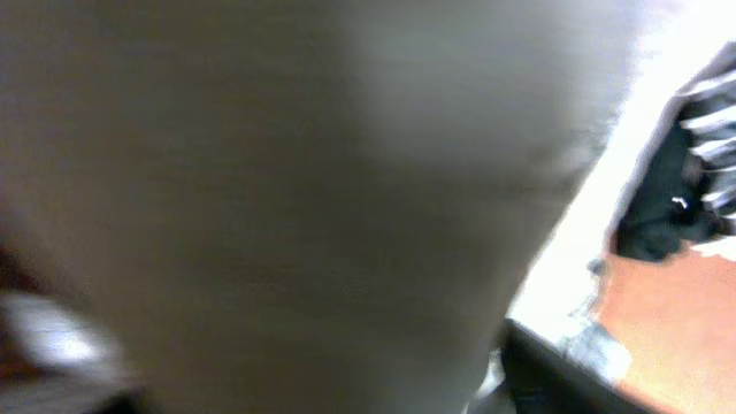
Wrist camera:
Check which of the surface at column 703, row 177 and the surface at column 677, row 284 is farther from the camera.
the surface at column 677, row 284
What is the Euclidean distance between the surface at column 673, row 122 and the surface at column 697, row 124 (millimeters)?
~18 mm
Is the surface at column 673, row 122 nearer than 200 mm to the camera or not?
nope
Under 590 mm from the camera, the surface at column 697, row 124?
yep
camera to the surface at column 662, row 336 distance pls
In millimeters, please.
~689 mm
